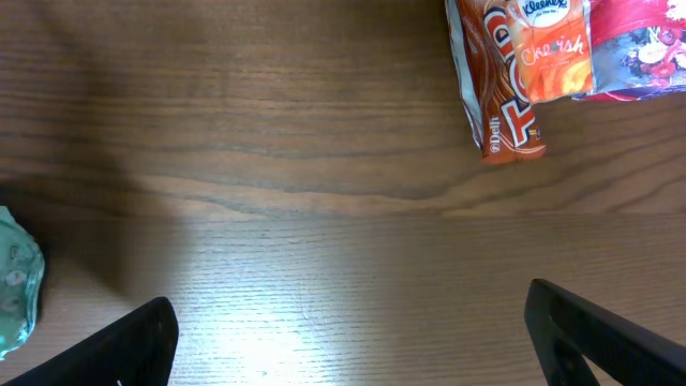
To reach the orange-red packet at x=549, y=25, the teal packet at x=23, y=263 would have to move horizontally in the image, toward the right.
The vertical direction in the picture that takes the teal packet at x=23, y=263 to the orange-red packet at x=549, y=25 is up.
